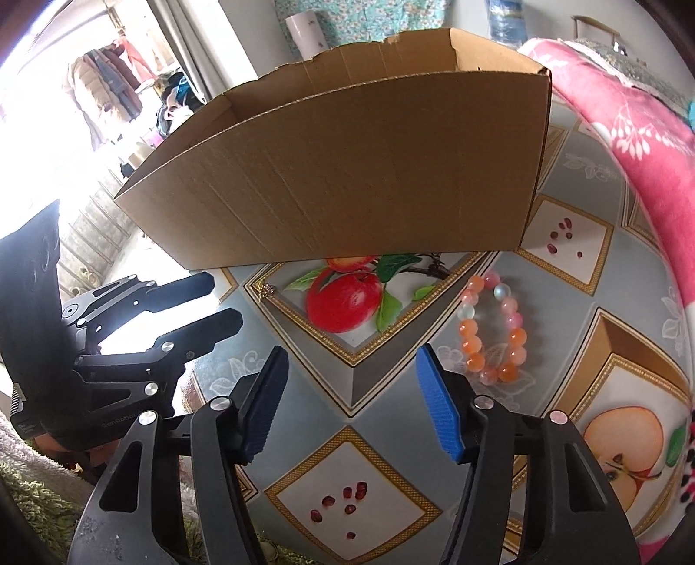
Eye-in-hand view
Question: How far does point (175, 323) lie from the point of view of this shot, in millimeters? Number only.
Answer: 201

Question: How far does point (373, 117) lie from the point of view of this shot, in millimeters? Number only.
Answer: 88

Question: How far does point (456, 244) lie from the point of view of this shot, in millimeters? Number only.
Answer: 150

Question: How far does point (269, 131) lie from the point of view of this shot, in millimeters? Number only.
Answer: 96

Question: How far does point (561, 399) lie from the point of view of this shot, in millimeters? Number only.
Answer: 93

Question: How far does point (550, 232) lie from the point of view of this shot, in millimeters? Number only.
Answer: 140

